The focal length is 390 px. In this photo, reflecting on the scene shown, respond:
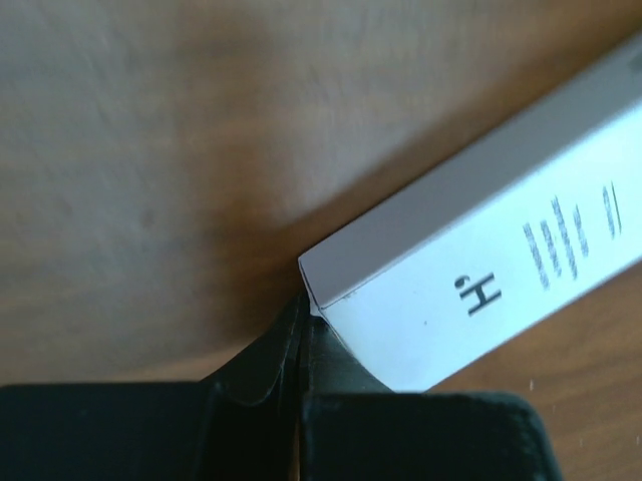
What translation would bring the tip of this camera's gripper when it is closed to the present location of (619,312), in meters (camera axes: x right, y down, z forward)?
(0.157, 0.010, 0.048)

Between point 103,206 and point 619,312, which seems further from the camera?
point 619,312

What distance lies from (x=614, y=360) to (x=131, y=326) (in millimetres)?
243

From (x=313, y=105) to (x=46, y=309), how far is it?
111 mm

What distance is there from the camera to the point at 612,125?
10.9 centimetres

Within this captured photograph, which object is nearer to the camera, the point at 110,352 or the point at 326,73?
the point at 326,73

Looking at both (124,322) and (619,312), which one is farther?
(619,312)

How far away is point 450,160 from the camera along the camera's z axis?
0.438ft

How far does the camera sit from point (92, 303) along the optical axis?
132mm

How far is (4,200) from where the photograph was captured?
11.3 cm

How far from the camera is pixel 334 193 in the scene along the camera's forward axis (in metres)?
0.135

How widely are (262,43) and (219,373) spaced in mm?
89

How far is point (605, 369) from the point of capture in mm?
215

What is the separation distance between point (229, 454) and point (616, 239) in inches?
5.30

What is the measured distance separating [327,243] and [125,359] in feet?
0.286

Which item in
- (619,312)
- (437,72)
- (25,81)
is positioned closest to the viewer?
(25,81)

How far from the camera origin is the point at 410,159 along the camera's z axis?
0.136 meters

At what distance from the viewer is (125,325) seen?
138mm

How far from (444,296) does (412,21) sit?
0.084m

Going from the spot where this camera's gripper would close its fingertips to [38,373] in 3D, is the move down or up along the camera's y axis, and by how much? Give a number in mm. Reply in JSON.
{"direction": "down", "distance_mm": 22}

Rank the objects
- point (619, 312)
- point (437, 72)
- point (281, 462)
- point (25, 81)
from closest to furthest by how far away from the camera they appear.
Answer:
point (281, 462) < point (25, 81) < point (437, 72) < point (619, 312)

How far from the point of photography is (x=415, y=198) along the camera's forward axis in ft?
0.420

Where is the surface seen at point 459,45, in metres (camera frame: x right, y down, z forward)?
(0.042, -0.063, 0.123)

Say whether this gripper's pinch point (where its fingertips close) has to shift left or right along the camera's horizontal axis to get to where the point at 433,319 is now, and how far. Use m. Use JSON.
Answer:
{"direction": "right", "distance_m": 0.042}

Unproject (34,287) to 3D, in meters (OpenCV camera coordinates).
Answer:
(-0.095, 0.014, 0.125)

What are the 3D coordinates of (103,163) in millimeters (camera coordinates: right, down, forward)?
(-66, -24, 115)

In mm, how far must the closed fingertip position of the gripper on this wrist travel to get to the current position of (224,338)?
34
